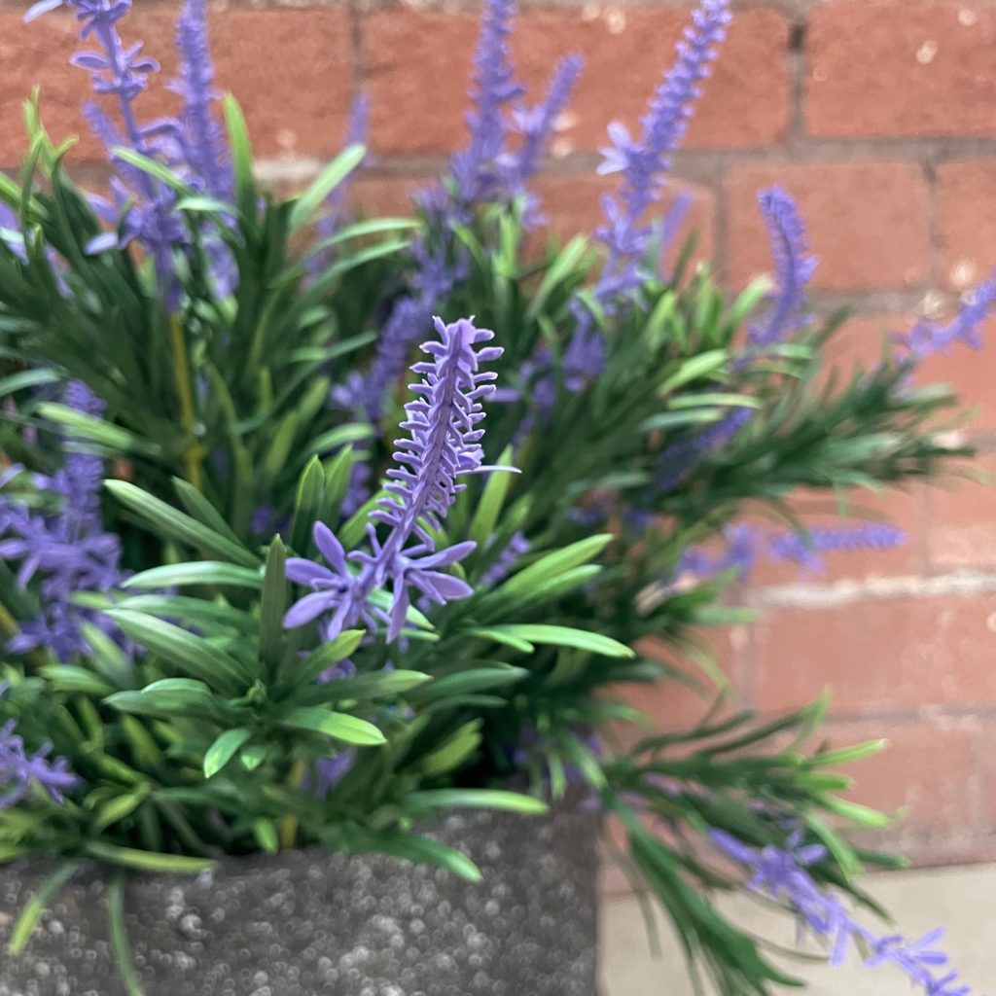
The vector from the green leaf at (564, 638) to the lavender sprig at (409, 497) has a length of 9 cm.
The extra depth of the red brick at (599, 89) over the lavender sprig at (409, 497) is 36 cm.
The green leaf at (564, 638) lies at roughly 38 cm from the camera.
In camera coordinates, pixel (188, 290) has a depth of 45 cm.
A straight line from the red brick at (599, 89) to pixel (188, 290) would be 30 cm long.
